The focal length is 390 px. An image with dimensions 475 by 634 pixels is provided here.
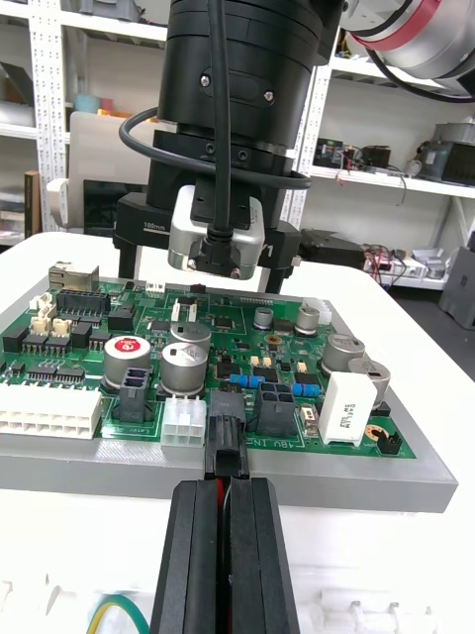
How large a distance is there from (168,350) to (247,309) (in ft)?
0.313

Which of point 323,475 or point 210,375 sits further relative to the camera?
point 210,375

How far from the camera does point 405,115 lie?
2527mm

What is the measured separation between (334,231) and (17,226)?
2064 millimetres

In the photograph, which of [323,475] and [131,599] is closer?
[323,475]

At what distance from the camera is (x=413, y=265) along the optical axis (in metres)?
2.540

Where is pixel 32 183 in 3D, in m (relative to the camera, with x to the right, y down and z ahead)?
(-1.124, -0.734, 2.142)

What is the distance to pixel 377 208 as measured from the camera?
105.58 inches

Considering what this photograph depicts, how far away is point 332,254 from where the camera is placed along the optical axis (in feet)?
8.092

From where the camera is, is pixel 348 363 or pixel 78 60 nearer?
pixel 348 363

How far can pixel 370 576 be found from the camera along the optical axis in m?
0.141

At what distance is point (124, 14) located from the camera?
1.888 metres

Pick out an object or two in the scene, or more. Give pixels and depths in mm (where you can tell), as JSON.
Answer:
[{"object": "plug", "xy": [225, 442]}, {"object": "capacitors", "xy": [186, 358], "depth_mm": 145}]

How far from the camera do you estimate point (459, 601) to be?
0.776 ft

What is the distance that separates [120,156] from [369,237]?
1.840m

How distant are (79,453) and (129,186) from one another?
5.674 ft

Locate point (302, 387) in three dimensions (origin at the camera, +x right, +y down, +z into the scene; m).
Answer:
(0.027, 0.029, 0.156)

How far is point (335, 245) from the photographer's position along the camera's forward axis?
2505 mm
